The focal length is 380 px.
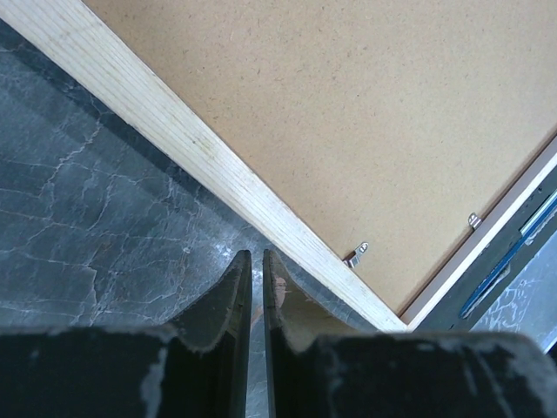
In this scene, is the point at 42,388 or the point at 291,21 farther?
the point at 291,21

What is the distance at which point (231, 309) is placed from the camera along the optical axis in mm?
86

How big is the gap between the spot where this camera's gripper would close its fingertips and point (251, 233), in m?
0.027

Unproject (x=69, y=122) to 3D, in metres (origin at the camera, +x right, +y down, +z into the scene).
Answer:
(-0.064, -0.026, 0.111)

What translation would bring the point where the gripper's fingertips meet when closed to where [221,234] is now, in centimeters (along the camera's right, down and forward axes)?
(-1.6, -0.8, 1.5)

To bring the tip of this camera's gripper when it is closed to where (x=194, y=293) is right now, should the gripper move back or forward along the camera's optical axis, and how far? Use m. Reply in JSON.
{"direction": "forward", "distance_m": 0.022}

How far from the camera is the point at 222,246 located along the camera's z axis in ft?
0.551

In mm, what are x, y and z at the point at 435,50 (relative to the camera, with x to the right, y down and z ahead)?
(69, -69, 167)

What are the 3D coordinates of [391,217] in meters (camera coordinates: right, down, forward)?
(0.061, 0.005, 0.209)

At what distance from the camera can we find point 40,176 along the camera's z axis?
0.113m

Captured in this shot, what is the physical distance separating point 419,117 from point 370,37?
0.054 m

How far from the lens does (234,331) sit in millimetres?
74

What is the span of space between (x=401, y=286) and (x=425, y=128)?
114 millimetres

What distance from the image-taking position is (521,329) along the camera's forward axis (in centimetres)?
53.5

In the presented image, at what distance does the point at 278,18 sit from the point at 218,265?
0.104m

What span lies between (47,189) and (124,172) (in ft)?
0.079

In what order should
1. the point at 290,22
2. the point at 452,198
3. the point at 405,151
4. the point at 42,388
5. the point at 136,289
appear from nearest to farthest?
the point at 42,388
the point at 290,22
the point at 136,289
the point at 405,151
the point at 452,198

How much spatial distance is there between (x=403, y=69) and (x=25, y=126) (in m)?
0.143

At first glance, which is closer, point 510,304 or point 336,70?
point 336,70

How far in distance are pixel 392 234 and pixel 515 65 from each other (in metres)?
0.111

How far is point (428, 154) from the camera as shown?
0.200 metres

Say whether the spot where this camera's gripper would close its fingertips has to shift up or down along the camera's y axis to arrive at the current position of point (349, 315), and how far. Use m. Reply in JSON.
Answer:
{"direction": "down", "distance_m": 0.049}

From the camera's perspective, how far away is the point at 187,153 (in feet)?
0.391

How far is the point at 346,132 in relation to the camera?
0.525 ft

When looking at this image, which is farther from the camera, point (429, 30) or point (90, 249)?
point (429, 30)

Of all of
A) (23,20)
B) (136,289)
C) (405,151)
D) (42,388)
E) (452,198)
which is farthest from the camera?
(452,198)

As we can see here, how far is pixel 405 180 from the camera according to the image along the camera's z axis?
0.201 metres
